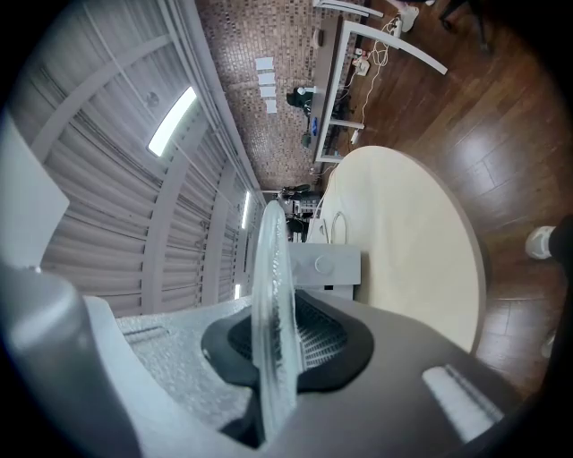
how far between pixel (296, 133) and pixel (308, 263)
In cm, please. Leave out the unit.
324
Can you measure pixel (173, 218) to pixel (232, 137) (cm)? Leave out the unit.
227
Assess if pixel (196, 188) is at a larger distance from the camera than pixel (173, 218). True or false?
True.
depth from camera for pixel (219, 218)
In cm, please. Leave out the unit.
290
